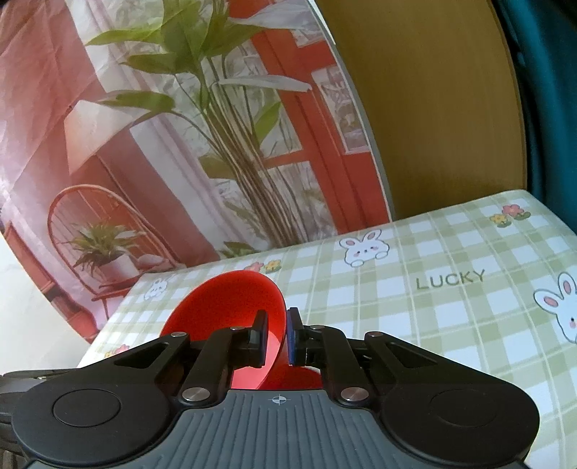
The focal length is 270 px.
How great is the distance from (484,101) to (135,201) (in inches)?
29.13

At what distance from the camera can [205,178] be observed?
1.658 feet

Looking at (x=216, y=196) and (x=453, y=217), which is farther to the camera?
(x=216, y=196)

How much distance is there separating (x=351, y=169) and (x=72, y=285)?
96.4 cm

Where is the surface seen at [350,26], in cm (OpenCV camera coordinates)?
(11.4, -35.3, 30.3)

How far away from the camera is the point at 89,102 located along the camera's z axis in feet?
1.293

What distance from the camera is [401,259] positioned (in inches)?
14.09

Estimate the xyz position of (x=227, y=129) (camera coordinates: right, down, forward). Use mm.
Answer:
(-88, -212, 431)

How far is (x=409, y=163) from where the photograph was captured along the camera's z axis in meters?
0.428

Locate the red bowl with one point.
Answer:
(231, 307)

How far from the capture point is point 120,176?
20.06 inches

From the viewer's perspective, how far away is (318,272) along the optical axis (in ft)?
1.365

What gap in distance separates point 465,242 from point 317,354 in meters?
0.345

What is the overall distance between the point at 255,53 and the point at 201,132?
0.563 feet

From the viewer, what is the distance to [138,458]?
0.110ft

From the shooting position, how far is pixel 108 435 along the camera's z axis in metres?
0.036

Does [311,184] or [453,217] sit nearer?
[453,217]

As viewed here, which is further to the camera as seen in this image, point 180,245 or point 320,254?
point 180,245
